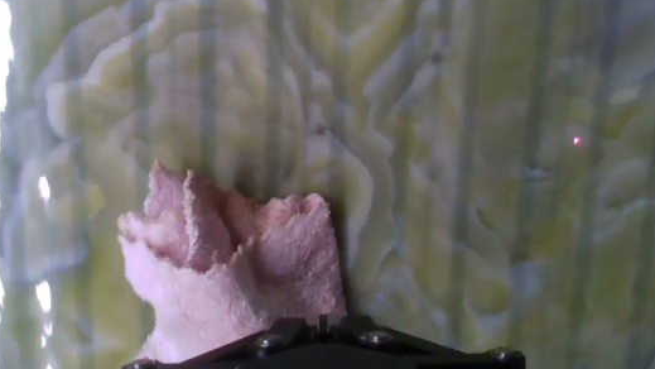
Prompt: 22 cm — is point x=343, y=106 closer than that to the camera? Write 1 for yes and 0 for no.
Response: 0

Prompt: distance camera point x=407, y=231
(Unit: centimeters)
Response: 36.0 cm

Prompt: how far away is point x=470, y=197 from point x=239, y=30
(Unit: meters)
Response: 0.174 m

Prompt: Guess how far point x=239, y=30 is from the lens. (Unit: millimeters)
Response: 334 mm

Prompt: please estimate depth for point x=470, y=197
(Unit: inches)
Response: 14.0 in

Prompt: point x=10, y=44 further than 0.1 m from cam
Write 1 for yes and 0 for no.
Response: 1

